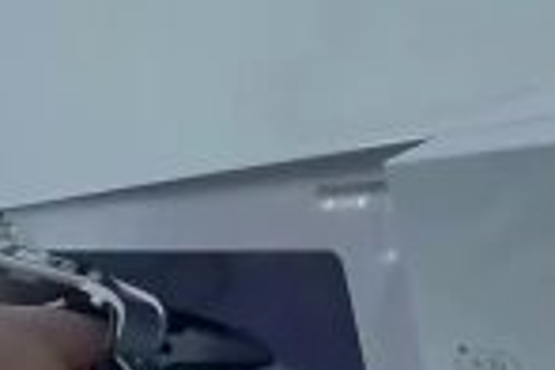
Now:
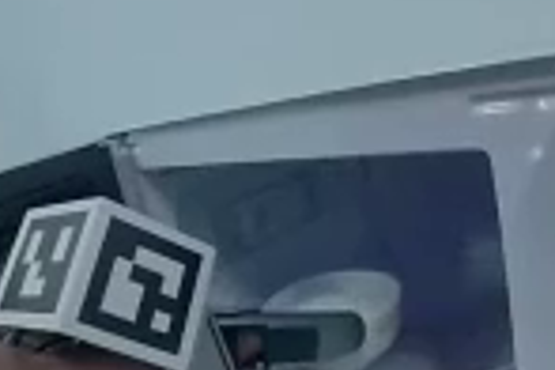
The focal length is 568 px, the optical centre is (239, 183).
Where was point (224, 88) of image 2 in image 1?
[153, 149]
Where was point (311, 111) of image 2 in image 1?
[163, 198]
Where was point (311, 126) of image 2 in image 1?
[164, 214]
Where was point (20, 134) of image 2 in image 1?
out of view
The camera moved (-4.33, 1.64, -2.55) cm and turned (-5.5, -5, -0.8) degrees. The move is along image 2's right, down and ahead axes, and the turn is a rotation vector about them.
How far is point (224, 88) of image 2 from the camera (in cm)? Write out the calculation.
Same point in image 1: (153, 149)
Lens distortion: small
Corrected for the turn = (153, 149) rotated by (5.5, 5, 0.8) degrees = (203, 93)
Parallax in x = 203 − 224 = -21 px
Pixels from centre = 203 − 239 = -36 px
Depth = (focal length × move right − pixels from centre × move ahead) / parallax = (568 × (-4.33) − (-36) × (-2.55)) / (-21) = (-2459.44 − 91.8) / (-21) = -2551.24 / (-21) = 121.5 cm
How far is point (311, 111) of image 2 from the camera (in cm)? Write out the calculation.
Same point in image 1: (163, 198)
Lens distortion: small
Corrected for the turn = (163, 198) rotated by (5.5, 5, 0.8) degrees = (213, 143)
Parallax in x = 213 − 311 = -98 px
Pixels from centre = 213 − 239 = -26 px
Depth = (focal length × move right − pixels from centre × move ahead) / parallax = (568 × (-4.33) − (-26) × (-2.55)) / (-98) = (-2459.44 − 66.3) / (-98) = -2525.74 / (-98) = 25.8 cm
